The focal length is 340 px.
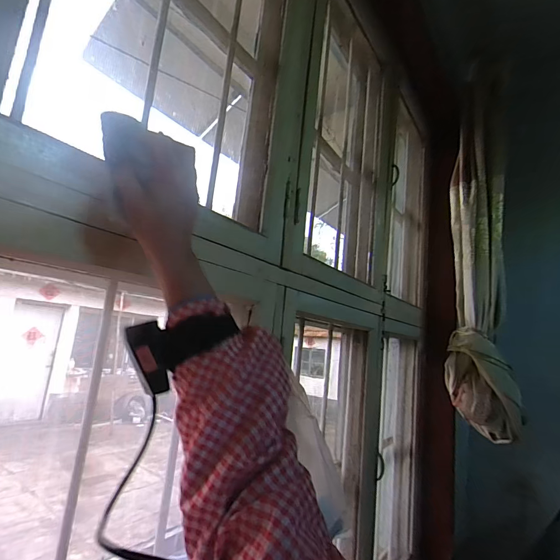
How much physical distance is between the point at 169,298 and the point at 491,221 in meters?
1.236

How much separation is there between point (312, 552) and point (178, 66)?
0.703m

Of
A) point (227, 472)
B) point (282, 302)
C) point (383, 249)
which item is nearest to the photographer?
point (227, 472)

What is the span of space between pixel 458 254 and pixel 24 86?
132.1cm

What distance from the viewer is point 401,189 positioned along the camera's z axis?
1255 mm

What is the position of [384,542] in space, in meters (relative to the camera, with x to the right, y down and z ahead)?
(0.344, 0.863, 1.128)

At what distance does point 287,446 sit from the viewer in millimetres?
298

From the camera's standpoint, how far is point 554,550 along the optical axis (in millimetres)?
1034

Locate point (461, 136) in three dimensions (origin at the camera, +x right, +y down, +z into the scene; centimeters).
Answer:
(71.3, -56.5, 134.3)

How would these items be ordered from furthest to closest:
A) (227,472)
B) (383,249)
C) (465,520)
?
(465,520) → (383,249) → (227,472)

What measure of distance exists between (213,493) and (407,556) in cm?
121.0

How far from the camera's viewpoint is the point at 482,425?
3.532 ft

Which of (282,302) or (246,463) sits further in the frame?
(282,302)

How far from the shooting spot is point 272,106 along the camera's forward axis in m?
0.655

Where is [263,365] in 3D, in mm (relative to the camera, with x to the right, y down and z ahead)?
(-16, 83, 334)

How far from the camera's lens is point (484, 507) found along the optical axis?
1.166 m

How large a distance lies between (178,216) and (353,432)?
81.7 cm

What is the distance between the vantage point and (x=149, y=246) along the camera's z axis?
1.174 feet

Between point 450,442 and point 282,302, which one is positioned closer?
point 282,302

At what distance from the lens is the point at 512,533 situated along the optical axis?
3.630 ft

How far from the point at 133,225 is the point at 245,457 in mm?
249

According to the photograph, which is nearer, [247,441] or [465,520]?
[247,441]

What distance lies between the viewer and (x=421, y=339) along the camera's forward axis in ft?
4.304
